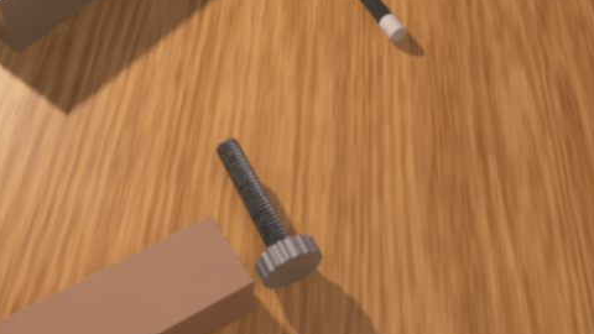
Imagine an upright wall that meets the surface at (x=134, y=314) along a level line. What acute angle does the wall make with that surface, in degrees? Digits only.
90
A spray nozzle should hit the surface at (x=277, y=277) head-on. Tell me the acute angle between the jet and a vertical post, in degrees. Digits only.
90
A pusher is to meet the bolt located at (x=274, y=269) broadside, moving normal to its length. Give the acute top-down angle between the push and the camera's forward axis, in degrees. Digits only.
64
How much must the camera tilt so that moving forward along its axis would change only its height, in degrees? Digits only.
34
